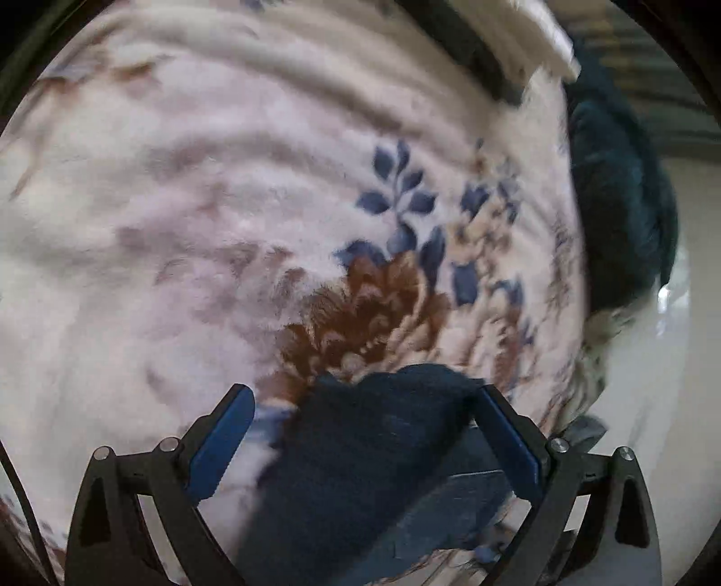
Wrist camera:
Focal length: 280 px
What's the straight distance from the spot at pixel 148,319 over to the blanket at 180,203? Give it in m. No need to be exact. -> 0.06 meters
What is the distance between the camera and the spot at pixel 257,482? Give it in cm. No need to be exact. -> 14 centimeters
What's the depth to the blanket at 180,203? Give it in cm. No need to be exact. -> 10 centimeters
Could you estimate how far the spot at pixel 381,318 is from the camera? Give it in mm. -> 177 millimeters
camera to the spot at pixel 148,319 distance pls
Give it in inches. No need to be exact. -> 4 inches
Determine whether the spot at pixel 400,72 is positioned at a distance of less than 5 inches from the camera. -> no
